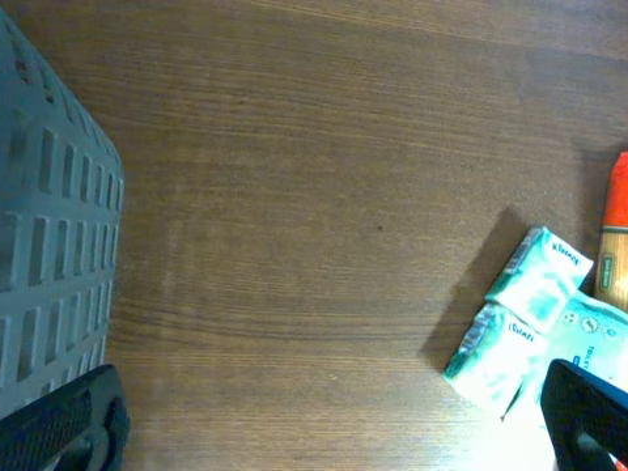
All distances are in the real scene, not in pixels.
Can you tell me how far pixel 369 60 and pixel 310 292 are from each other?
0.664 ft

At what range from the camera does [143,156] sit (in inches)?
13.22

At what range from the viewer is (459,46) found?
1.217 feet

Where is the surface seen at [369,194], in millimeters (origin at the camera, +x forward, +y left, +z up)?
(357, -47, 35)

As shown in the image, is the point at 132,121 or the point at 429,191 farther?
the point at 429,191

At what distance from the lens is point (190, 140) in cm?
34.1

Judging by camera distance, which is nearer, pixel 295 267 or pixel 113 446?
pixel 113 446

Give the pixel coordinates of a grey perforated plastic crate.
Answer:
[7, 236]

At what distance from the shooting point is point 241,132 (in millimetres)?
346

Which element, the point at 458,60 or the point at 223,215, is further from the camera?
the point at 458,60

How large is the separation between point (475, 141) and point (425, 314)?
0.522 feet

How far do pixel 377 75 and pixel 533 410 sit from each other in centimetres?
31.6

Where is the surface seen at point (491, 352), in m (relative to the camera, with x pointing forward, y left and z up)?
(0.337, -0.145, -0.095)

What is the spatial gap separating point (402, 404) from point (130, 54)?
360mm

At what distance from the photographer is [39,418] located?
0.073 m

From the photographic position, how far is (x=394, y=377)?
14.02 inches

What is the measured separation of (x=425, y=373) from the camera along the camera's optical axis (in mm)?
359

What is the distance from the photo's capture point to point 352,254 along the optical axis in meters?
0.354
